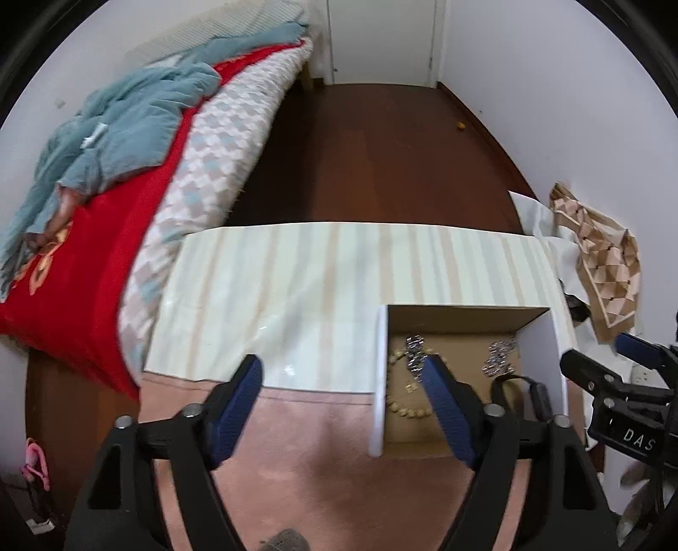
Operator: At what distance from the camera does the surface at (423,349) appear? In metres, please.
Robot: 0.253 m
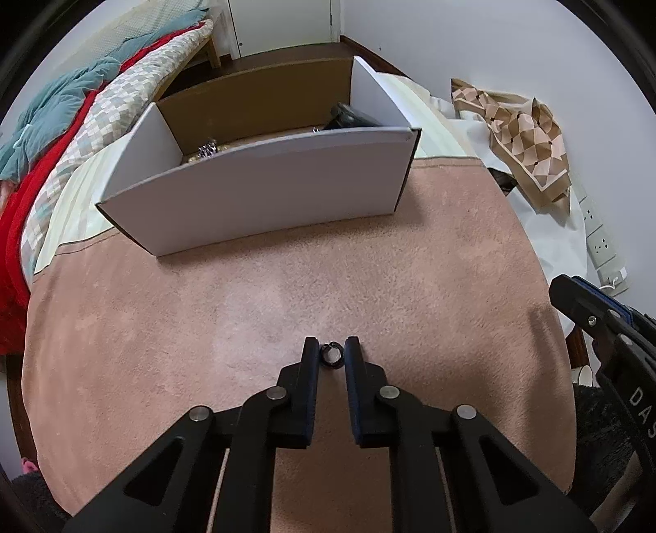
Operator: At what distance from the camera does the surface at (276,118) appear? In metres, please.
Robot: 0.189 m
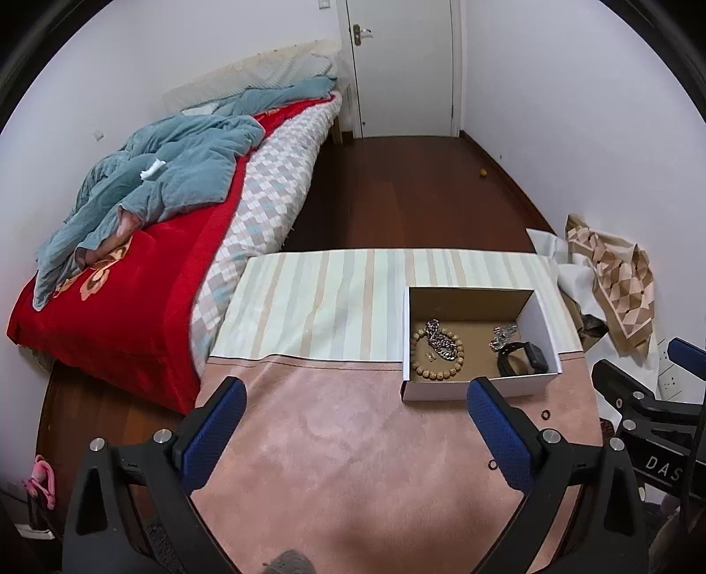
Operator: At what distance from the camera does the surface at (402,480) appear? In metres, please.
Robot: 0.245 m
